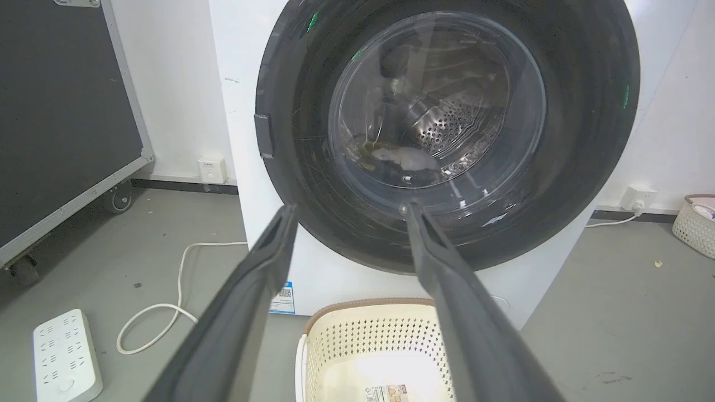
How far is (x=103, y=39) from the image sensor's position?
31.37 inches

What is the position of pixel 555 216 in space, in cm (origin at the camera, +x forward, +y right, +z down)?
(41.7, 30.7, 0.4)

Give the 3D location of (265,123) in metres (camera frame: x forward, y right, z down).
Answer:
(0.375, -0.130, -0.126)

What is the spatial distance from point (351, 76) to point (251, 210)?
286 millimetres

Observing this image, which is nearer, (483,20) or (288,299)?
(483,20)

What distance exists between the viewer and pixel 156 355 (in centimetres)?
57.5

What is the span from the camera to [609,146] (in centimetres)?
35.8

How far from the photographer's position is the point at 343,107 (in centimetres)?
41.1

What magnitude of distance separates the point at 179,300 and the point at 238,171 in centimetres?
46.5

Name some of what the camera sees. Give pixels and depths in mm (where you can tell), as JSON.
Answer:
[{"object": "door", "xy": [447, 112], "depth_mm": 429}, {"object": "pale cloth", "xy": [402, 159], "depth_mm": 474}, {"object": "black wheeled case", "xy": [56, 112]}]

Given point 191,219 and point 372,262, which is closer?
point 372,262

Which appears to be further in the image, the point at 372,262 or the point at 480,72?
the point at 372,262

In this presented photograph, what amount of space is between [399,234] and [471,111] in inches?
8.99

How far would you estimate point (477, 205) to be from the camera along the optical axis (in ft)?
1.52

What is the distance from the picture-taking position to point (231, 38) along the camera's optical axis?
352 millimetres

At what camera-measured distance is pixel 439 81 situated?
1.319ft

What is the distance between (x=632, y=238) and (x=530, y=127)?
41.68 inches

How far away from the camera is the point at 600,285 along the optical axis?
829 mm
